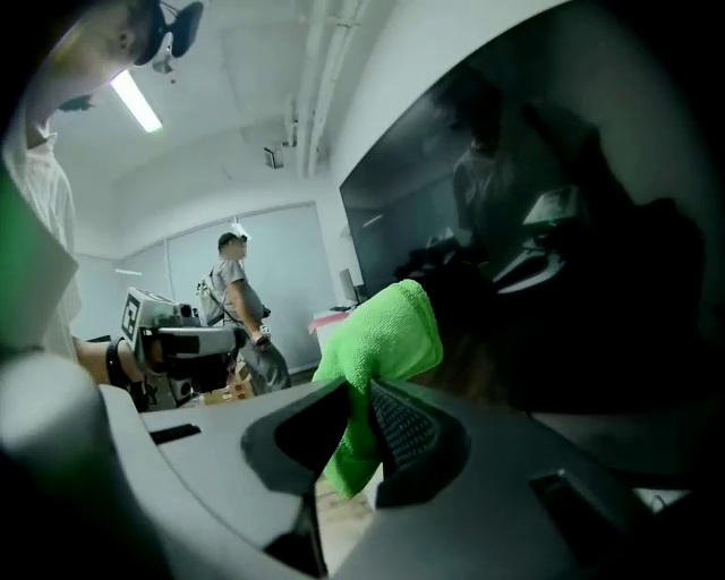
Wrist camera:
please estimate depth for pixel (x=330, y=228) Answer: Roughly 2.37 m.
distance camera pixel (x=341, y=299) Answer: Roughly 2.38 m.
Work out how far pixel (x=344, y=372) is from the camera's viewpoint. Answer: Roughly 0.11 m.
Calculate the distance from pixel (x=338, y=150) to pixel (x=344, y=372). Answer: Roughly 2.46 m.
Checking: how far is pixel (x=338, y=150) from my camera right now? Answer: Roughly 1.74 m.
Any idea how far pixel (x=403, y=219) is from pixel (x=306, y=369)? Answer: Roughly 2.51 m.
